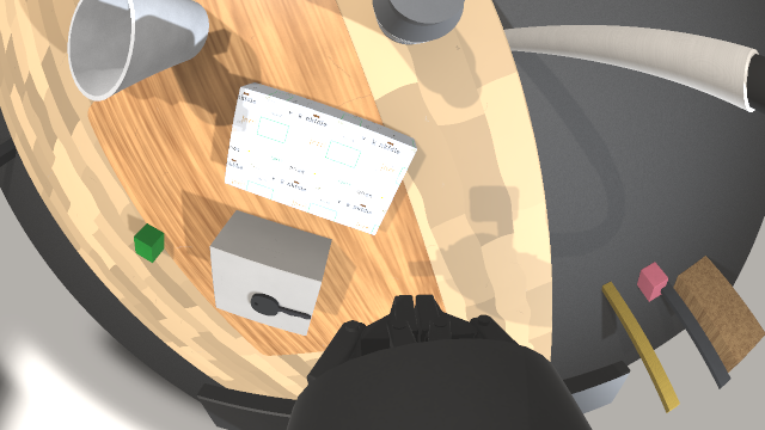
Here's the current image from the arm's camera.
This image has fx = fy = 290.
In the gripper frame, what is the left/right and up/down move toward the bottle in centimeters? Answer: right 0 cm, up 11 cm
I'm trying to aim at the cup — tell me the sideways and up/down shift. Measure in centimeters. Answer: left 14 cm, up 13 cm
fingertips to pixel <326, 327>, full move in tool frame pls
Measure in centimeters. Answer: left 8 cm, down 16 cm, forward 19 cm
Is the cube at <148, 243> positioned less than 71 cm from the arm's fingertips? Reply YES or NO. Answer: YES
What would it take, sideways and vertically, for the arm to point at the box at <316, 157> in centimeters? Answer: left 6 cm, up 5 cm
